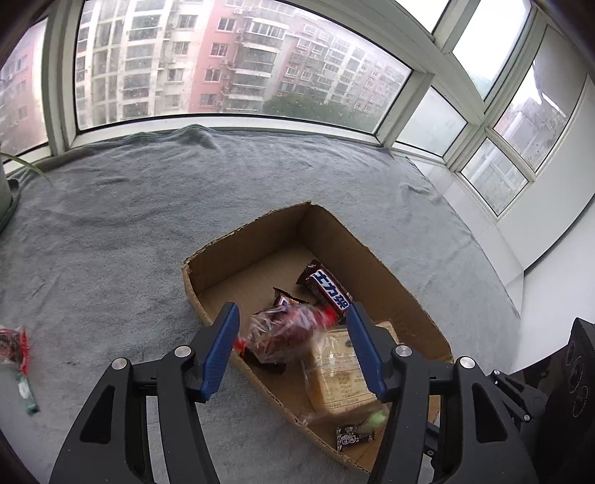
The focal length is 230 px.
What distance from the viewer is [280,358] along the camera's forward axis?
0.566 ft

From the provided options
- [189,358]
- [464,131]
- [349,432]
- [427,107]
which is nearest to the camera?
[189,358]

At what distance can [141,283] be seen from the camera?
0.197 metres

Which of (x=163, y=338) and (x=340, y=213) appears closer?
(x=163, y=338)

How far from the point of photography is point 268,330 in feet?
0.540

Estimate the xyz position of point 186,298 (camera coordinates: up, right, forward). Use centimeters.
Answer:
(-5.0, -10.6, 20.8)

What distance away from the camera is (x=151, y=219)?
24.4 centimetres

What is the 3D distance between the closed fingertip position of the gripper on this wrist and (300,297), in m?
0.119

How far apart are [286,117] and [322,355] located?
1.758ft

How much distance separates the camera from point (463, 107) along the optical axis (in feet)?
2.106

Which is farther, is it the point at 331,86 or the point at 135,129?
the point at 331,86

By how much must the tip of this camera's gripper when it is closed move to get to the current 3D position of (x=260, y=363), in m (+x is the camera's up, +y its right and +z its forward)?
(-0.071, -0.029, 0.057)

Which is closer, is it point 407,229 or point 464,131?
point 407,229

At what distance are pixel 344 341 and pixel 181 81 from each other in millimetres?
498

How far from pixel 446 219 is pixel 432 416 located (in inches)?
22.45

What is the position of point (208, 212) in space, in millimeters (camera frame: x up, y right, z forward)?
(46, -110, 282)

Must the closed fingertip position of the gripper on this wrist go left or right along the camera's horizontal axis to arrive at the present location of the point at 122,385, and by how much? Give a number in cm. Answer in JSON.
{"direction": "left", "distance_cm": 5.6}

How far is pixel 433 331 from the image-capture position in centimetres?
21.2

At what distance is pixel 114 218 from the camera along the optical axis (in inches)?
8.75

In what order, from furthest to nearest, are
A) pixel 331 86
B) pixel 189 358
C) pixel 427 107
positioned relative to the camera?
pixel 427 107 > pixel 331 86 > pixel 189 358

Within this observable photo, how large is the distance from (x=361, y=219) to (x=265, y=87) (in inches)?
13.95

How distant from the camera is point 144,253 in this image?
21.7 cm

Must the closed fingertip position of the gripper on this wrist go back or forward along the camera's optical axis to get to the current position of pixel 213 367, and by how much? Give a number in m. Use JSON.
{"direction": "back", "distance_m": 0.058}

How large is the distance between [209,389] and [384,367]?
6.2 cm

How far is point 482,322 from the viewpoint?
34.7 centimetres

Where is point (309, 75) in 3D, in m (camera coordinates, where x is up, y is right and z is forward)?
(0.402, 0.037, 0.423)

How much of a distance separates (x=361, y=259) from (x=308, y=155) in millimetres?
302
